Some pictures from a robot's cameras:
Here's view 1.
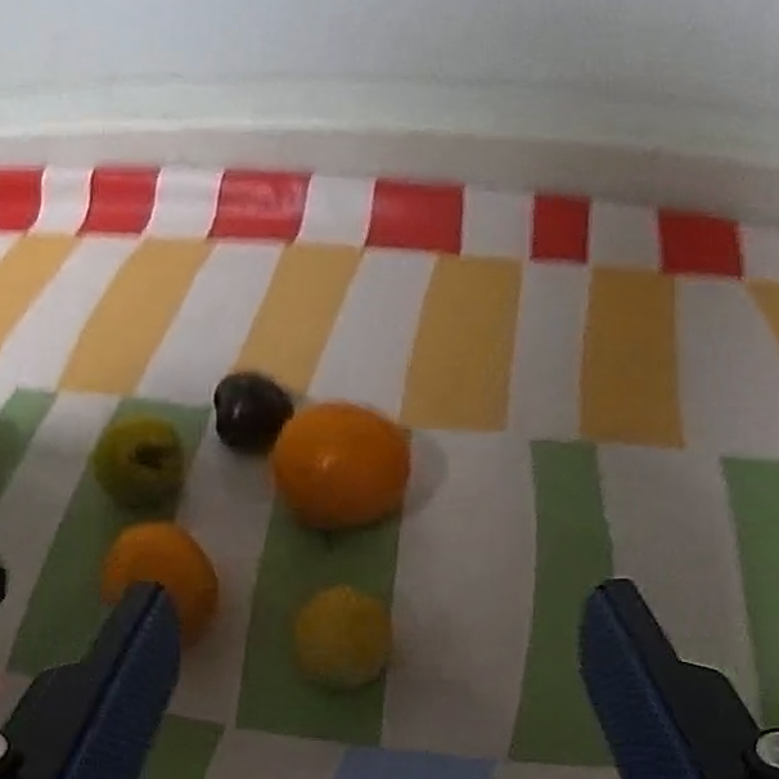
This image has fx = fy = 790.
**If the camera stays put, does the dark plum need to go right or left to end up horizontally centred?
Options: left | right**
right

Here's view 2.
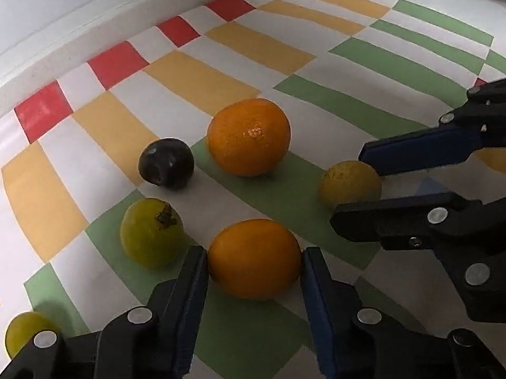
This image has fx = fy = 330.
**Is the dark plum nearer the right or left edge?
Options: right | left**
left

